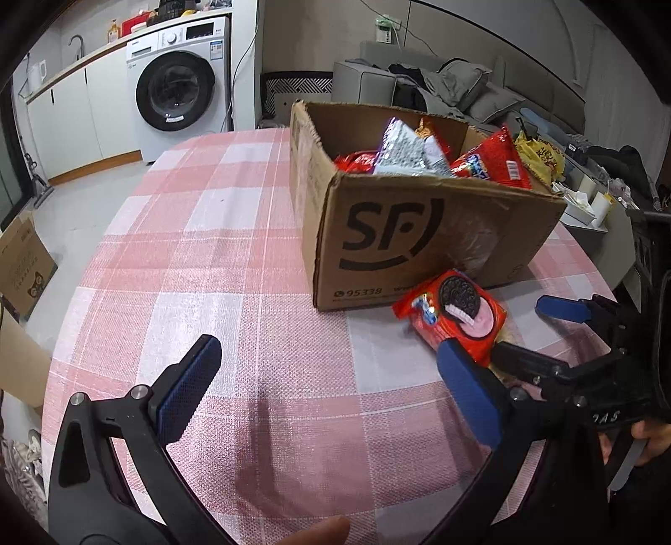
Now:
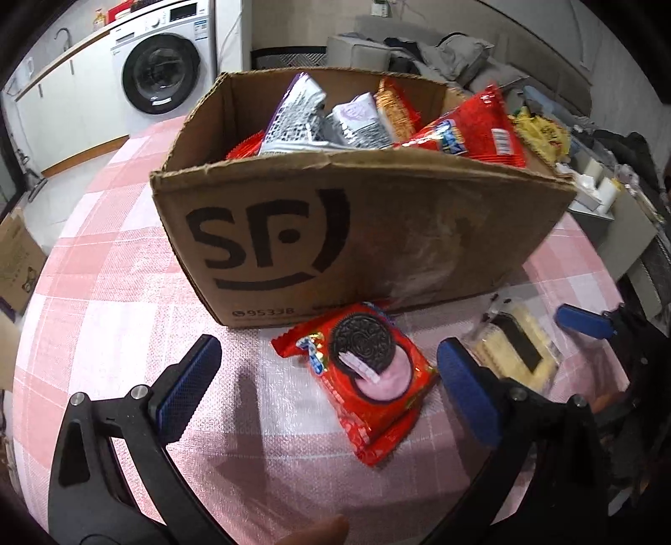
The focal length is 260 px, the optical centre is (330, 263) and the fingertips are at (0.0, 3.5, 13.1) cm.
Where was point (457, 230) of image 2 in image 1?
[493, 230]
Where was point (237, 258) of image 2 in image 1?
[368, 241]
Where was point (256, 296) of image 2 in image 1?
[361, 277]
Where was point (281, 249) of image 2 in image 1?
[397, 236]
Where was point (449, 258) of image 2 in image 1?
[486, 250]
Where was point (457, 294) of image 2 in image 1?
[484, 285]
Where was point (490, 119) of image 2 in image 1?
[504, 154]
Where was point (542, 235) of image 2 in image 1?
[543, 239]
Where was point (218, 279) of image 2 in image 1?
[343, 260]
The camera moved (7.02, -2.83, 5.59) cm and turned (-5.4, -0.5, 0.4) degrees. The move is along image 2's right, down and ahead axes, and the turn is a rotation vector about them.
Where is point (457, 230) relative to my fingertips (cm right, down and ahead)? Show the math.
Same point in image 1: (493, 230)
Lens distortion: too large to triangulate
Depth by eye ≈ 12.2 cm
Right of the camera ≈ 6.6 cm
Down from the camera ≈ -1.7 cm
Offset = (right, down, depth) - fingertips = (6.6, -1.7, 12.2) - (0.0, 3.5, 13.1) = (6.6, -5.2, -0.9) cm
Is that point where the fingertips would close? no
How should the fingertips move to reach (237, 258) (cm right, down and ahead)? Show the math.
Same point in image 1: (368, 241)
Lens distortion: small
Corrected for the turn = (368, 241) rotated by (5.4, 0.5, -0.4) degrees = (371, 216)
Disparity in x = 371 - 237 = 134 px
Pixels from centre = 371 - 330 = 41 px
Depth = (focal length × move right - pixels from centre × move ahead) / disparity = (260 × 7.02 - 41 × 5.59) / 134 = (1825.2 - 229.19) / 134 = 1596.01 / 134 = 11.9 cm
Right of the camera ≈ -4.4 cm
Down from the camera ≈ -0.3 cm
Offset = (right, down, depth) - fingertips = (-4.4, -0.3, 11.9) - (0.0, 3.5, 13.1) = (-4.4, -3.8, -1.2) cm
Is that point where the fingertips would close? no
